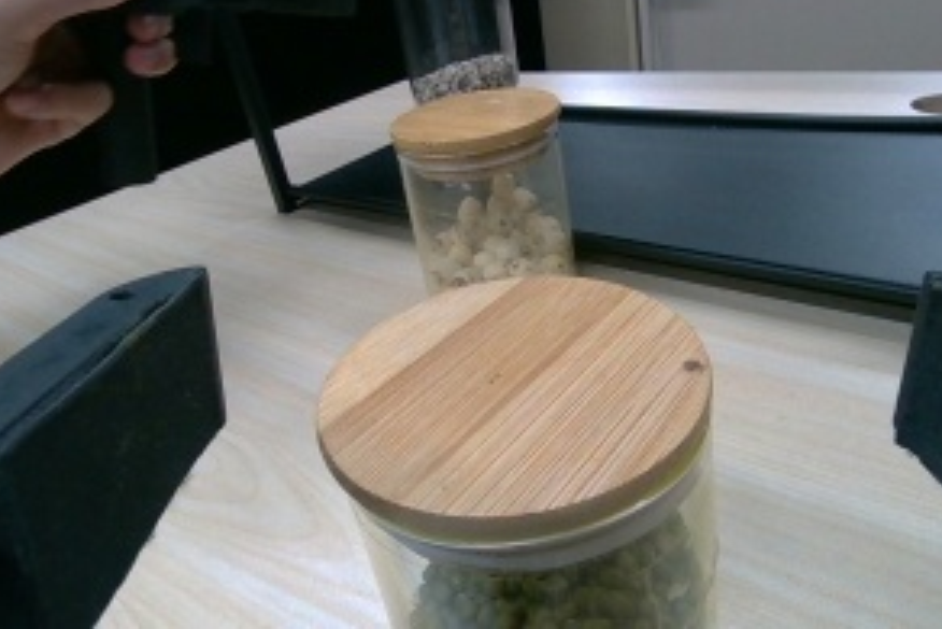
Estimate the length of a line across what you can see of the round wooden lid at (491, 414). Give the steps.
True size: about 7.1 cm
Endpoints: (324, 448), (710, 371)
Apparent size = sqrt((710 - 324)^2 + (448 - 371)^2) = 394 px
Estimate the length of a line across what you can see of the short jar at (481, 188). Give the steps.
True size: about 6.8 cm
Endpoints: (407, 199), (564, 176)
Apparent size = sqrt((564 - 407)^2 + (199 - 176)^2) = 159 px
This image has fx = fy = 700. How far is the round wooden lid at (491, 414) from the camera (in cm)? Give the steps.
Distance from the camera = focal length * true size / apparent size = 700 * 7.1 / 394 = 12.6 cm
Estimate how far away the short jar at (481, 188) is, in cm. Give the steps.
Distance from the camera = focal length * true size / apparent size = 700 * 6.8 / 159 = 29.9 cm
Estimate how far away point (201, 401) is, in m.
0.089
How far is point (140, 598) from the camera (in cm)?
22.3
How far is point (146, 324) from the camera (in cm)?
7.7
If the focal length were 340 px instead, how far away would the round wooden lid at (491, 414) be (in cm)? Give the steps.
Distance from the camera = focal length * true size / apparent size = 340 * 7.1 / 394 = 6.1 cm
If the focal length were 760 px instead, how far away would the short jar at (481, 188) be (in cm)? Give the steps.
Distance from the camera = focal length * true size / apparent size = 760 * 6.8 / 159 = 32.5 cm
